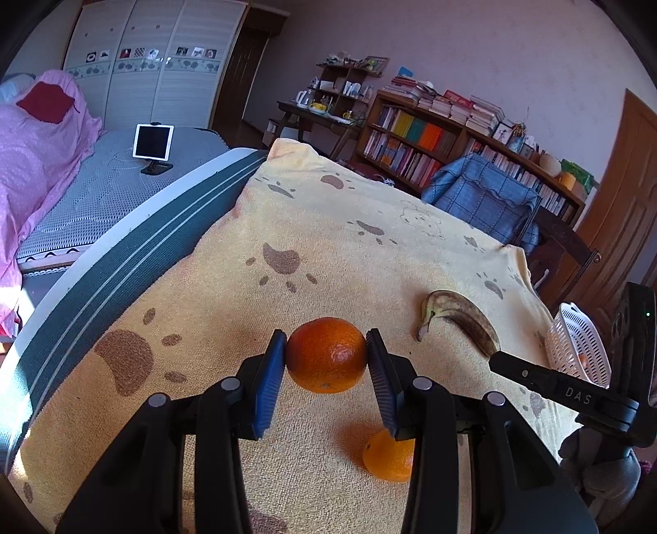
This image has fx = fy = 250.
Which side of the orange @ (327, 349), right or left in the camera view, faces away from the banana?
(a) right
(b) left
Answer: (b) left
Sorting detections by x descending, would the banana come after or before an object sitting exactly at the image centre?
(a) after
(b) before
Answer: (b) before
